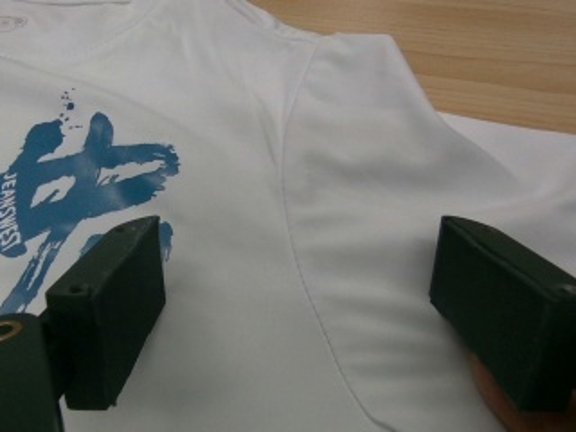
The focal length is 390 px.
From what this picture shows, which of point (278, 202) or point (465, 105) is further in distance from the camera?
point (465, 105)

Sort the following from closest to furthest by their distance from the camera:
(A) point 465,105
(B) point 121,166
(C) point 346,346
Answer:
(C) point 346,346, (B) point 121,166, (A) point 465,105

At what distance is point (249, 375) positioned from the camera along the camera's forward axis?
8.4cm

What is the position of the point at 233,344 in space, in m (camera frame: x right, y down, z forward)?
(-0.012, 0.029, 0.087)

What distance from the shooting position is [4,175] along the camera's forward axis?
112 millimetres

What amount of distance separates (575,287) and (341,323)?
4.4cm

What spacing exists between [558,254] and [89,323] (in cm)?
10.6

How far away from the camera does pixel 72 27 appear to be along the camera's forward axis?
160mm

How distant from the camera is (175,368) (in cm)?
8.5

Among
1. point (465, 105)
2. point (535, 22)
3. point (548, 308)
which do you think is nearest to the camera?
point (548, 308)

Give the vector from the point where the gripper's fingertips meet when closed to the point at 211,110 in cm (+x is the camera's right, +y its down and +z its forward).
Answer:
(-3.0, -4.4, 2.5)

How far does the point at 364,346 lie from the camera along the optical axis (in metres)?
0.091

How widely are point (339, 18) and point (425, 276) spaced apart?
0.400ft

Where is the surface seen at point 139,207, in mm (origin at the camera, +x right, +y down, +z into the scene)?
(-41, -2, 105)

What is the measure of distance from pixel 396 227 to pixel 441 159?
2.8 centimetres

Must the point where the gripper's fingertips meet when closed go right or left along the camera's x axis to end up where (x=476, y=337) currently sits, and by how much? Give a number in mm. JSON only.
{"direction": "right", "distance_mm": 35}

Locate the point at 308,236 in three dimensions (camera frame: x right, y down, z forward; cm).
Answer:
(0.5, 0.5, 9.8)

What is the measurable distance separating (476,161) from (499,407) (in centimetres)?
6.4

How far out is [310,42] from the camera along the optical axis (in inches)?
6.19

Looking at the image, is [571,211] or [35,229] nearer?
[35,229]

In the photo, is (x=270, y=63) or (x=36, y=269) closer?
(x=36, y=269)

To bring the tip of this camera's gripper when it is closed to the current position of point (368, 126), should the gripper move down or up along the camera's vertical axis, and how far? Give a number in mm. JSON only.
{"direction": "up", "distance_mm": 35}

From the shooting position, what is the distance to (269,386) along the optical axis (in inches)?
3.54

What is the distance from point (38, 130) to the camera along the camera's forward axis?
0.412 ft

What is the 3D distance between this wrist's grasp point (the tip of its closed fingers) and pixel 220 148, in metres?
0.036

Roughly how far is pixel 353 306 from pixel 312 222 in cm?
2.3

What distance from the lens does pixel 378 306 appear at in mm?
91
